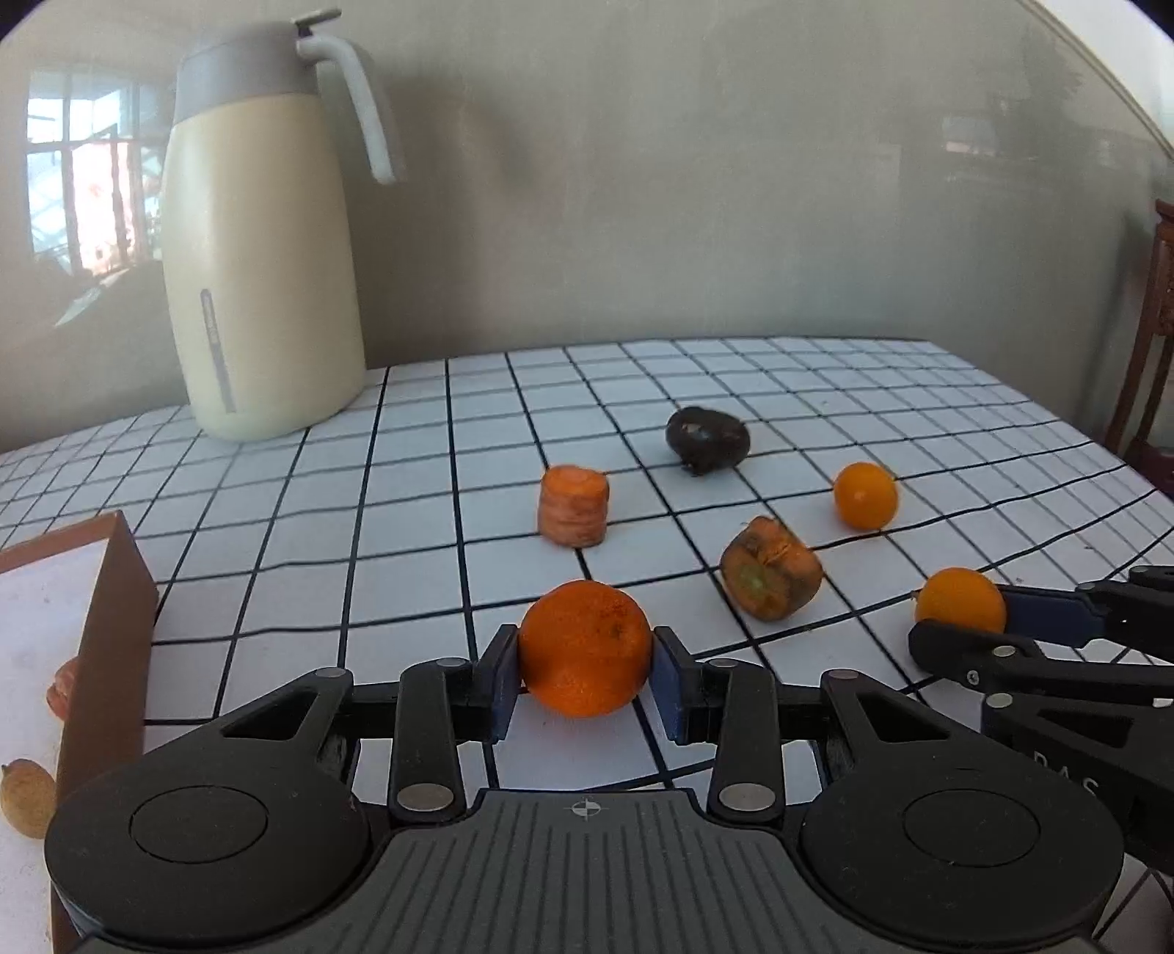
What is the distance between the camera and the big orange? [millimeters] around 129 mm
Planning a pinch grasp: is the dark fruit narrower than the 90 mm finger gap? yes
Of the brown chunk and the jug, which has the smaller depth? the brown chunk
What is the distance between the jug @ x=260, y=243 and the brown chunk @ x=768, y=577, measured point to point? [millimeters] around 314 mm
